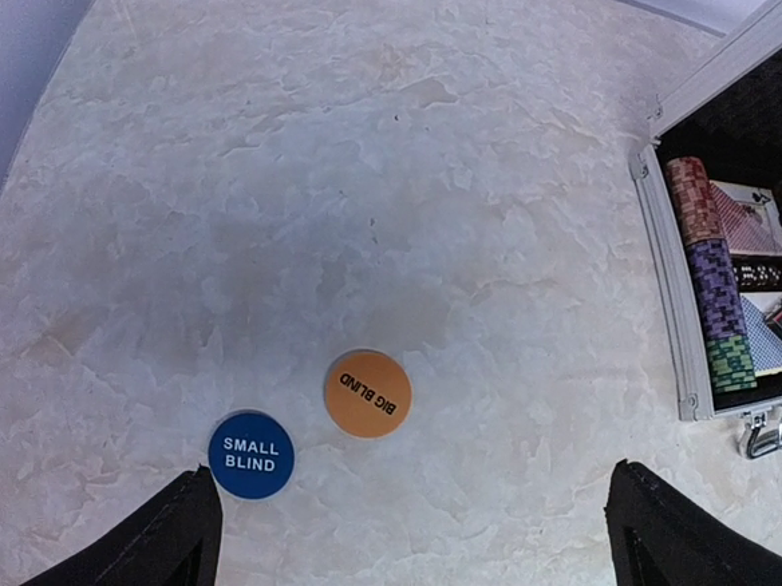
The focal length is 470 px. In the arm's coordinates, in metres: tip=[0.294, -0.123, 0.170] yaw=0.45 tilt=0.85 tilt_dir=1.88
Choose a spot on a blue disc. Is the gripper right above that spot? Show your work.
Blue disc: at (251, 452)
Going straight down, the gripper lands at: (365, 469)
Offset right in the picture ≈ -0.063 m
Offset up in the picture ≈ 0.007 m
Picture right, in the arm's axes = (cos(yaw), sin(yaw)) = (cos(0.45), sin(0.45)) = (0.900, 0.435)
Picture up, in the arm's axes = (-sin(yaw), cos(yaw)) = (-0.435, 0.900)
Move = offset right × picture right + offset up × picture up = -0.063 × (0.900, 0.435) + 0.007 × (-0.435, 0.900) = (-0.060, -0.021) m
New position = tip + move = (0.294, -0.123) + (-0.060, -0.021) = (0.234, -0.144) m
Distance to move = √((-0.060)² + (-0.021)²) = 0.064 m
Lined up (within 0.02 m)? 0.064 ≥ 0.02, so no
